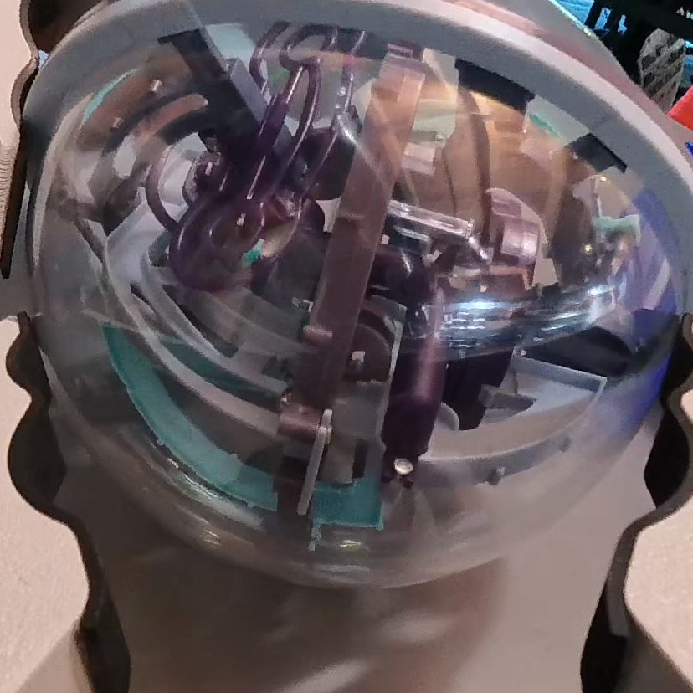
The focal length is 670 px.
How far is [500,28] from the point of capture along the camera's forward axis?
0.105 meters

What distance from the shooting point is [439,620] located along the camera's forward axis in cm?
19.8

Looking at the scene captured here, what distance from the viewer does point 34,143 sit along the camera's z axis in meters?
0.144

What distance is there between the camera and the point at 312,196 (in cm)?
11.5

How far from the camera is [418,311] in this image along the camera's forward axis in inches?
4.61

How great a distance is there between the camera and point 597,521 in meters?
0.247

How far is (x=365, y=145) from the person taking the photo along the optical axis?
11.2 centimetres

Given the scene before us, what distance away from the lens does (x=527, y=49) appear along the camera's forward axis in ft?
0.345

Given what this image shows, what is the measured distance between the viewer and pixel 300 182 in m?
0.116
